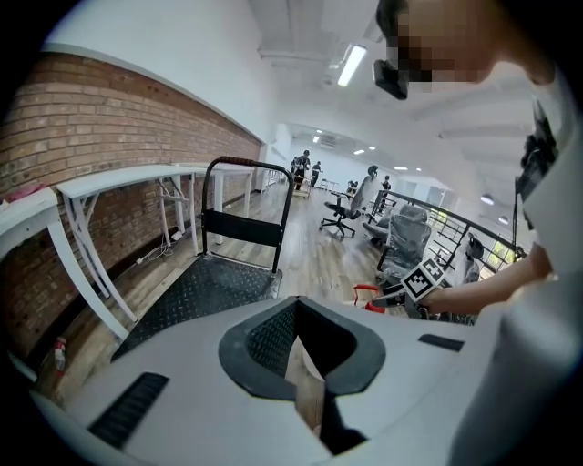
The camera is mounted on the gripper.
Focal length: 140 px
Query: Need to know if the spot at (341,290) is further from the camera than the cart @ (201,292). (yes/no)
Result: yes
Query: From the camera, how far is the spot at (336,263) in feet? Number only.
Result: 4.7
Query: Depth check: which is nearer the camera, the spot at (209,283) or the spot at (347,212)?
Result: spot at (209,283)
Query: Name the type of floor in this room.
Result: Light wood-look flooring
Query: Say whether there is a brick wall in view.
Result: Yes, there is a brick wall on the left.
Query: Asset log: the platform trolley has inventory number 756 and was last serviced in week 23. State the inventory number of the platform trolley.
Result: 756
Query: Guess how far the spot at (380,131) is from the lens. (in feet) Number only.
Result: 9.3
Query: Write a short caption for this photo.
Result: Gripper view of a bright workspace
